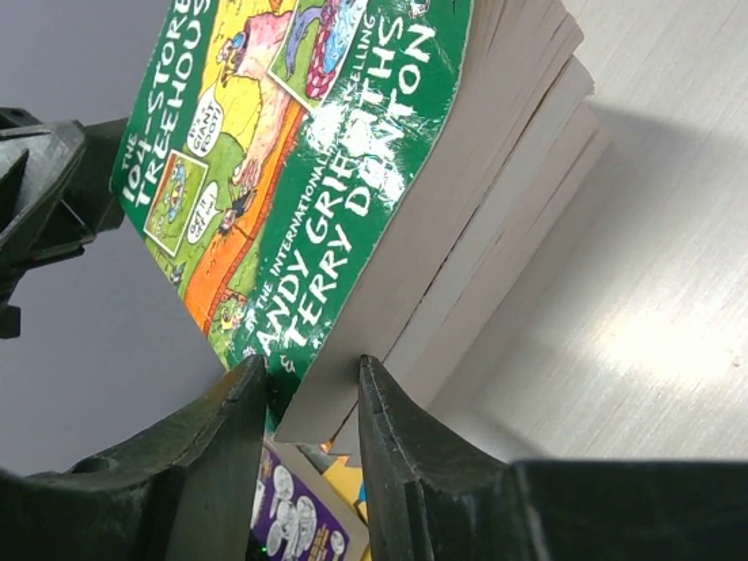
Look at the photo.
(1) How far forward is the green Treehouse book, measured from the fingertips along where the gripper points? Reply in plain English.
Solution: Moving straight along its axis, the tool tip reaches the level of the green Treehouse book after 5.7 cm.
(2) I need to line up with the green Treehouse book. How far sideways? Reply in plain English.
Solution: Relative to the jaws, the side-to-side position of the green Treehouse book is 0.7 cm left.
